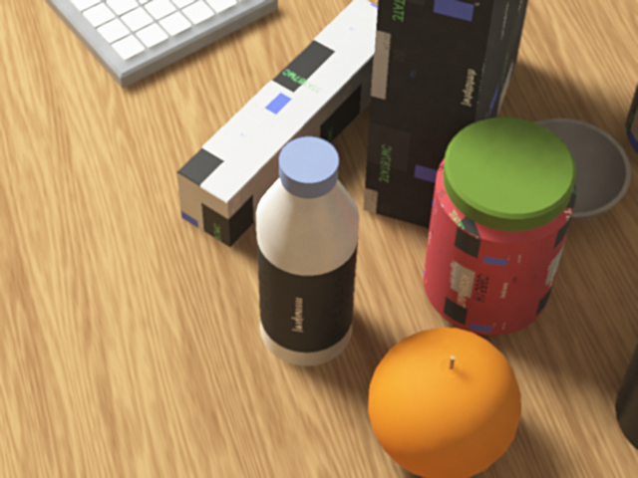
The depth of the box at (277, 119) is 33.6 in.
Measured point to point, the jar at (498, 225) and the box at (277, 119) are 7.3 in apart.
The camera is separated from the jar at (498, 225) by 28.8 in.
The bottle at (307, 256) has a depth from the camera of 28.2 in.
The z-distance from the camera to point (98, 35) is 37.0 in.
The photo places point (465, 350) at a depth of 28.5 in.
The camera's distance to point (503, 153) comes out to 29.4 in.
